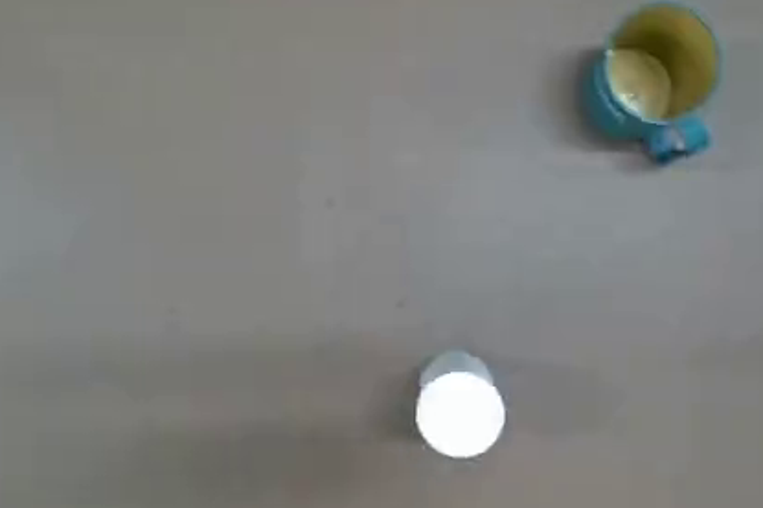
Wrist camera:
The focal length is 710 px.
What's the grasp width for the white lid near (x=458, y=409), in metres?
0.059 metres
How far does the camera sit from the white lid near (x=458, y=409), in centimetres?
47.9 centimetres
